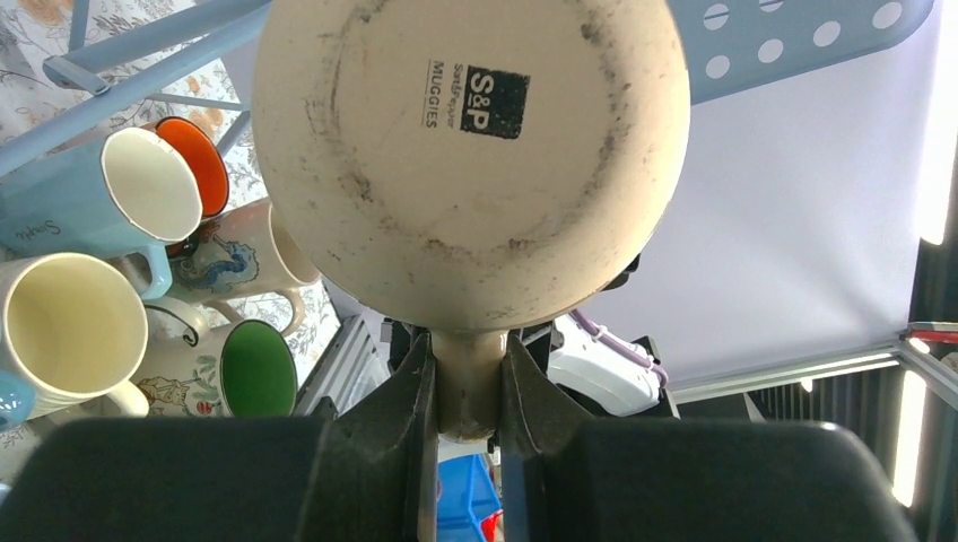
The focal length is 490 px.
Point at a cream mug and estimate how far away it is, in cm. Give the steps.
Location: (75, 315)
Endpoints: (73, 254), (73, 404)
Apparent span = 404 - 254 = 150 px
Actual span: about 9.3 cm
Depth = focal length * actual span / apparent span = 490 * 9.3 / 150 = 30.4 cm
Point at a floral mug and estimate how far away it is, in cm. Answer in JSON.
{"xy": [217, 372], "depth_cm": 36.5}
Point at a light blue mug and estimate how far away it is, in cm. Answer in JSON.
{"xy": [101, 200], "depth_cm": 30.7}
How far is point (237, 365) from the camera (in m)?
0.44
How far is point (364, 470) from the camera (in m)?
0.05
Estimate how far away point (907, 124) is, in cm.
69.6
